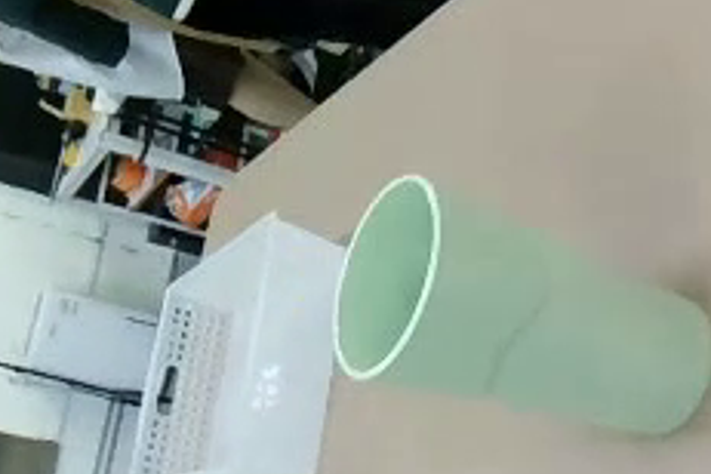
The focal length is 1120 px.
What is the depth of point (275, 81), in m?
2.732
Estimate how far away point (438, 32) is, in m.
0.830
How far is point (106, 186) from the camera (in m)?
3.830
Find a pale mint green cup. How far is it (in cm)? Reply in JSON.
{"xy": [463, 303], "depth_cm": 41.2}
